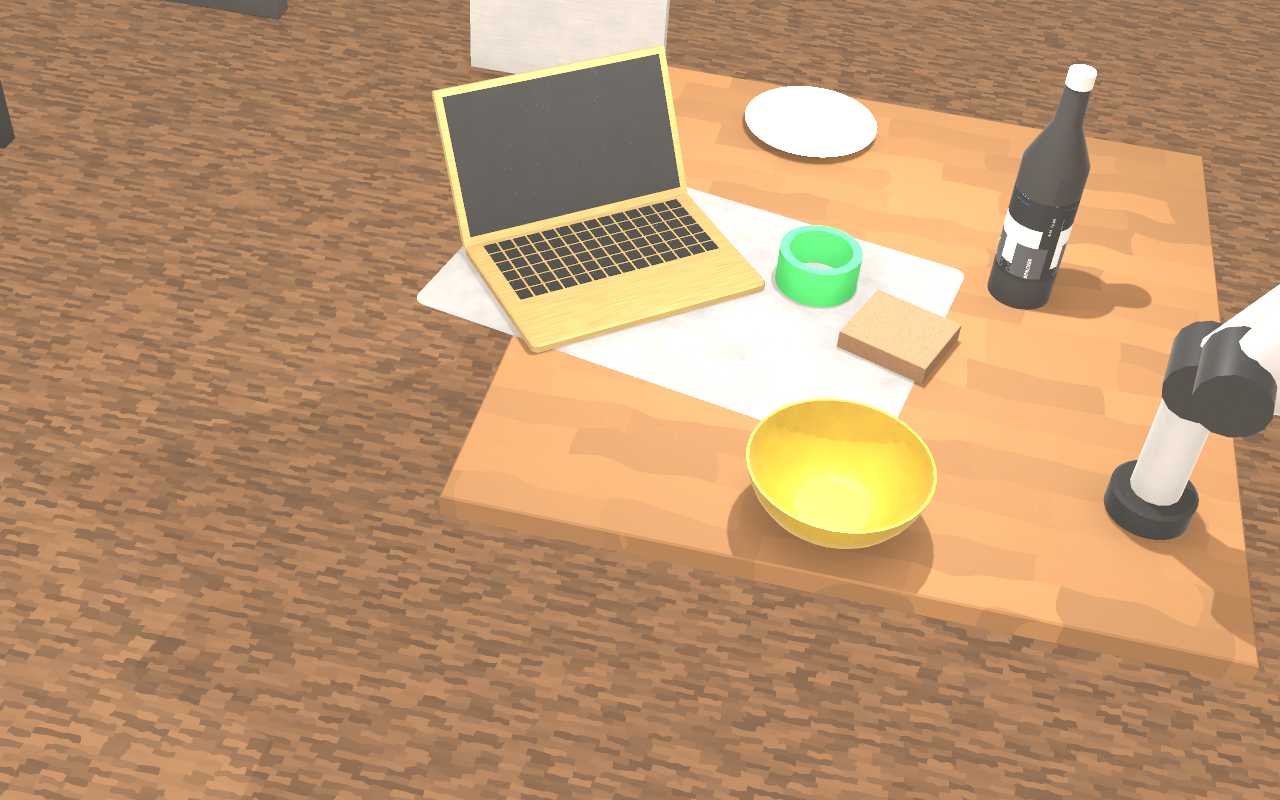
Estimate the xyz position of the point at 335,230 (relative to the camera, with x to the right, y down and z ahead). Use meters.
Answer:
(-0.590, -0.328, 2.896)

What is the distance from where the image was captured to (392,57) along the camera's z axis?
339.4cm

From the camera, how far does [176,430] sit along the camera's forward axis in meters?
2.46

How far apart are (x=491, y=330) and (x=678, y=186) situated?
87.6cm

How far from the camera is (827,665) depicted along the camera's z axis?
2187 mm

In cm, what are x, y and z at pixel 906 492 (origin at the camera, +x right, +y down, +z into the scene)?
(26.9, 9.3, 151.1)

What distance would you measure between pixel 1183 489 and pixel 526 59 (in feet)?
7.12

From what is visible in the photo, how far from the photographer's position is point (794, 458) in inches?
61.01

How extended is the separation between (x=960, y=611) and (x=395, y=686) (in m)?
0.95

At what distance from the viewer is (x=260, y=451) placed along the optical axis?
2439 mm

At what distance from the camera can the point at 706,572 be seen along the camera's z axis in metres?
2.31

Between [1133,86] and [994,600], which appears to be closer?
[994,600]

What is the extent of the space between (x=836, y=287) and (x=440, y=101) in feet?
1.68

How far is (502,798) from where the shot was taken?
1.99 m

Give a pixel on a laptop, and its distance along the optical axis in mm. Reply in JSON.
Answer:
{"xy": [582, 199], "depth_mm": 1847}

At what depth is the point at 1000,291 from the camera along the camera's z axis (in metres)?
1.79

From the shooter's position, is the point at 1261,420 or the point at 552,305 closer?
the point at 1261,420

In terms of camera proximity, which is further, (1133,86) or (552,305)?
(1133,86)
